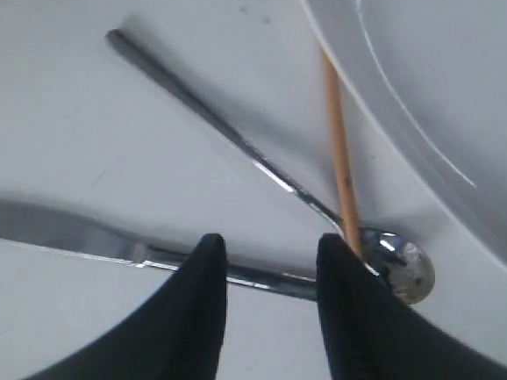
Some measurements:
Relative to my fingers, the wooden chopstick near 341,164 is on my right.
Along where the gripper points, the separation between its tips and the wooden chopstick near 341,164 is 9.4 centimeters.
